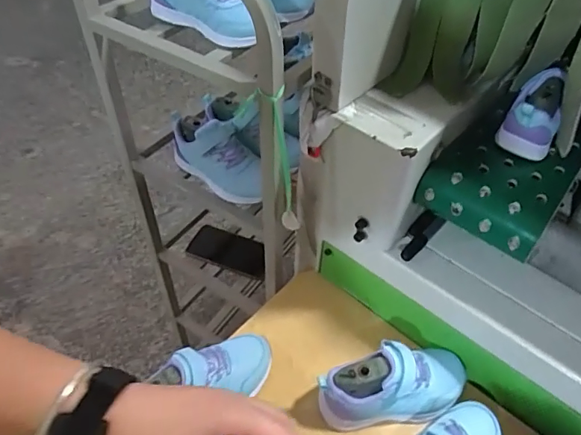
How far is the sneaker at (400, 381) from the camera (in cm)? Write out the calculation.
Edge pixels: (317, 391), (465, 375)
Actual span parallel to the image plane ≈ 17.8 cm
Span in pixels = √((465 − 317)² + (391 − 375)²) = 149 px
Focal length ≈ 470 px
Depth = focal length × actual span ÷ span in pixels = 470 × 17.8 ÷ 149 = 56.1 cm
